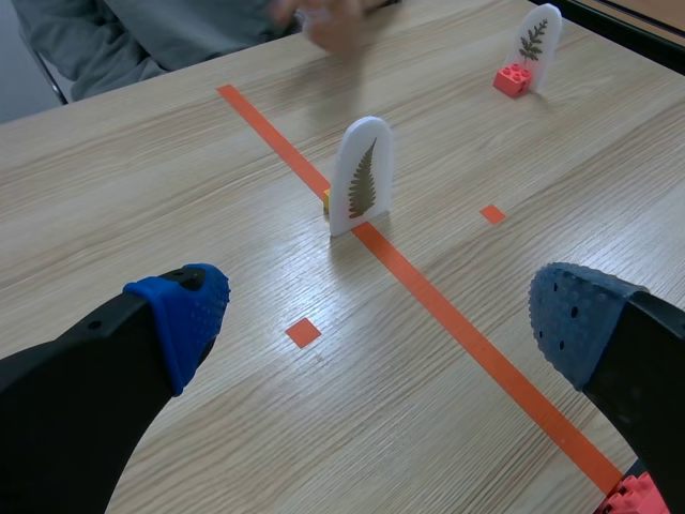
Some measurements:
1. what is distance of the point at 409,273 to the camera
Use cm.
34.9
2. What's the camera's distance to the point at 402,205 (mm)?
392
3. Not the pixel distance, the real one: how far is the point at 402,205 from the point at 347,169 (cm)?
9.4
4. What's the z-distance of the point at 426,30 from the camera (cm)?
57.2
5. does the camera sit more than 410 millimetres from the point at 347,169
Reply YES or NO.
NO.
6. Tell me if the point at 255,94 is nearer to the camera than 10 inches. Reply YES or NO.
NO.
